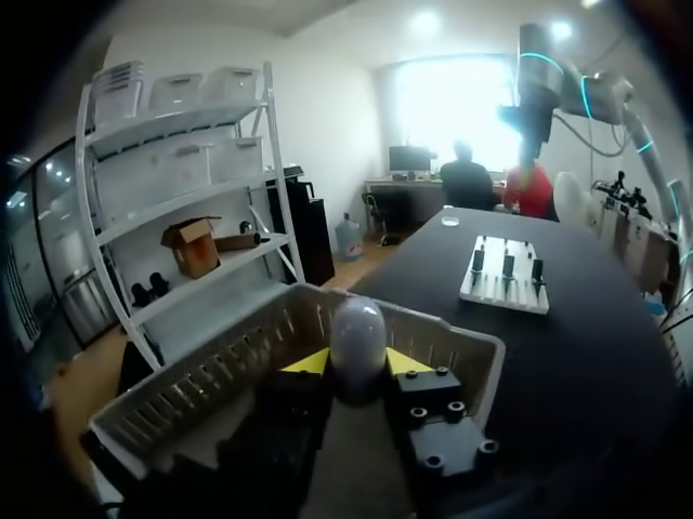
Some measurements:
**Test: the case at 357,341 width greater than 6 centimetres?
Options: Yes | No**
No

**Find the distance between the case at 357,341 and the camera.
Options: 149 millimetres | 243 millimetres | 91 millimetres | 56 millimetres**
91 millimetres

